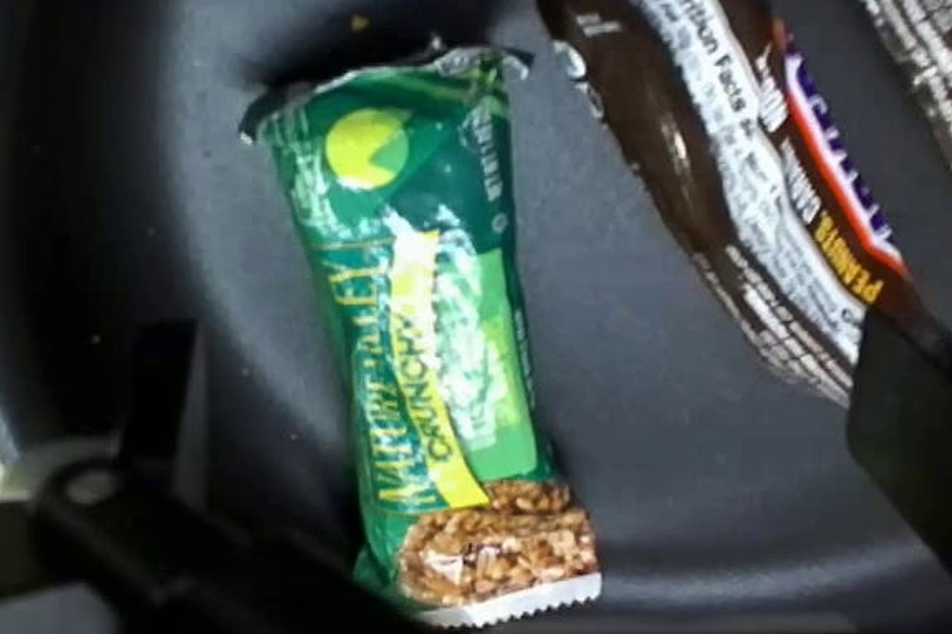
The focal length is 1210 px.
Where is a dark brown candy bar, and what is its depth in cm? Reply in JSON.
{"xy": [656, 12], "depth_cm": 19.7}
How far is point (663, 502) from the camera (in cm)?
27.9
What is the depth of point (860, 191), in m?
0.229
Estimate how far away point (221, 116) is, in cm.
23.2
